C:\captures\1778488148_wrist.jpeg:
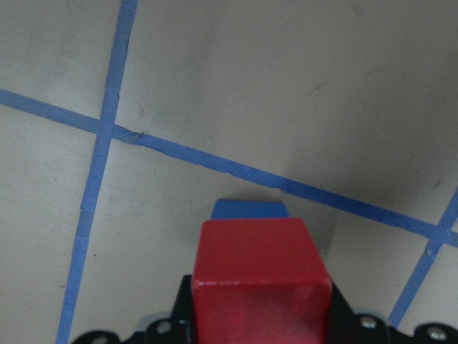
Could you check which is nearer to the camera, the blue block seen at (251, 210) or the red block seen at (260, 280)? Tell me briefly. The red block is nearer.
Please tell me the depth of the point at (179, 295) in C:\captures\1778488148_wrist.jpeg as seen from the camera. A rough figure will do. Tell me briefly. Close to 13 cm.
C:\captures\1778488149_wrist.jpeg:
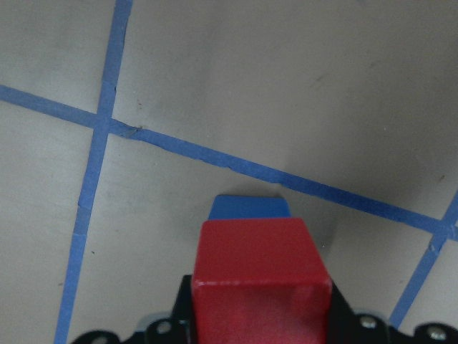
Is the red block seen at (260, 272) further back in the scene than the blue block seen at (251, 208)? No
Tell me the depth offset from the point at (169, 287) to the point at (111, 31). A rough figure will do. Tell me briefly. Around -5 cm, I think.
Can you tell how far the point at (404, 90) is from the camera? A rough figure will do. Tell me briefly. About 20 cm from the camera.
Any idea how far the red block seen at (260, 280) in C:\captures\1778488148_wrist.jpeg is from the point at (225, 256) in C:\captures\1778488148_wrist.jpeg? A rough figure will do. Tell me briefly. Approximately 2 cm.
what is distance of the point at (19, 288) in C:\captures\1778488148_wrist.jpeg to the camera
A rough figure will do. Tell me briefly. It's roughly 26 cm from the lens.
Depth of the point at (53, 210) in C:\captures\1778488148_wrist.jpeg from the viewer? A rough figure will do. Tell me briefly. Depth: 24 cm.
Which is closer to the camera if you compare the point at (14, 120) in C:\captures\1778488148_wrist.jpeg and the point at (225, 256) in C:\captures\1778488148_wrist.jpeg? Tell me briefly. Closer: the point at (225, 256) in C:\captures\1778488148_wrist.jpeg
